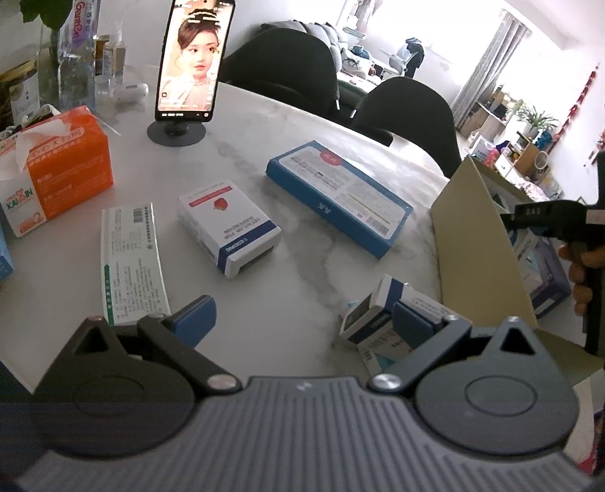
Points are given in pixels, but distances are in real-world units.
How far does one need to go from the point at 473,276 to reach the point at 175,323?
272mm

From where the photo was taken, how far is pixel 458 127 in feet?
12.889

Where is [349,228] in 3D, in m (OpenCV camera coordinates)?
(0.050, -0.009, 0.310)

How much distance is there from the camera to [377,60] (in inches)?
133.94

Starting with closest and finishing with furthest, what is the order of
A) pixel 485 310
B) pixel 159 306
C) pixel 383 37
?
1. pixel 159 306
2. pixel 485 310
3. pixel 383 37

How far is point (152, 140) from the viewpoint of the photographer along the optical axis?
318 millimetres

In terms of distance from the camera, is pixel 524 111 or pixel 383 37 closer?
pixel 524 111

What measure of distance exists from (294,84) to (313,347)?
1065 millimetres

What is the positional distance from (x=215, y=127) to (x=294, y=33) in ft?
2.671

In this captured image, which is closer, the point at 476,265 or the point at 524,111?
the point at 476,265

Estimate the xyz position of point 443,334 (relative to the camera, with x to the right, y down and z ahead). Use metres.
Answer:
(0.045, 0.032, 0.080)

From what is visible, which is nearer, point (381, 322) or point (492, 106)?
point (381, 322)

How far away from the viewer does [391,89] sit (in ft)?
3.076

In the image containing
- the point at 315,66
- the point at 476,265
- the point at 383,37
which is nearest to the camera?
the point at 476,265

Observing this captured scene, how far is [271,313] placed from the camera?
224 millimetres

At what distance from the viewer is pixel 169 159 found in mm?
307

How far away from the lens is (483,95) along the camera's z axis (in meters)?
3.510

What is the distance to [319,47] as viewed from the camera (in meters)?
0.916

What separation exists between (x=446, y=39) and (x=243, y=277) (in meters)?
4.843

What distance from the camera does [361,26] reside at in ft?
10.950

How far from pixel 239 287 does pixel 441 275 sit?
241 millimetres

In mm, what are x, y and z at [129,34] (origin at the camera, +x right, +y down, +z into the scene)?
(-403, -465, 427)

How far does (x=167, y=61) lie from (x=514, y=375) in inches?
14.39
